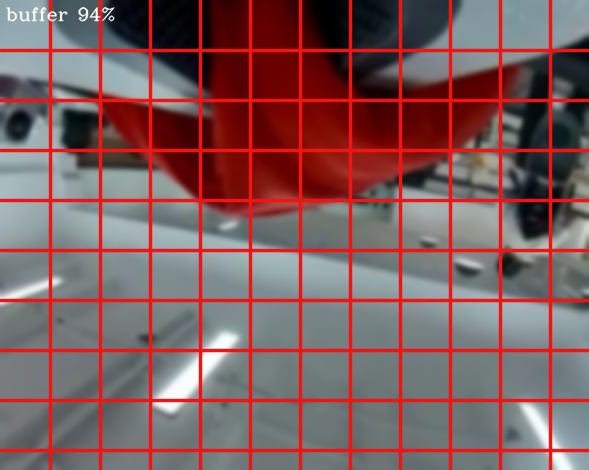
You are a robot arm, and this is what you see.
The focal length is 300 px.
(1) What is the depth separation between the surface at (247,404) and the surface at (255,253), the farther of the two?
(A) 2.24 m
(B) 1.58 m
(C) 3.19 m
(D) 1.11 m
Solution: D
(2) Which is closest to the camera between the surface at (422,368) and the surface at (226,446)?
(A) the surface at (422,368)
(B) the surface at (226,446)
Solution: B
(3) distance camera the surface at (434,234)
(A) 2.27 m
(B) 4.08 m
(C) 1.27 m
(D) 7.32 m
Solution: D
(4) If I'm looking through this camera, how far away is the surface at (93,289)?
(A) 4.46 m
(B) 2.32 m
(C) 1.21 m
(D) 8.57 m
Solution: A
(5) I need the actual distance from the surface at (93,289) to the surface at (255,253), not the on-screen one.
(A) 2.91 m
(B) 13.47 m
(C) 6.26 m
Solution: A
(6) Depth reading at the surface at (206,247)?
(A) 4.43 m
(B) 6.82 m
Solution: A
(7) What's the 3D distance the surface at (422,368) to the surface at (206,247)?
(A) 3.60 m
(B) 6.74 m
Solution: A
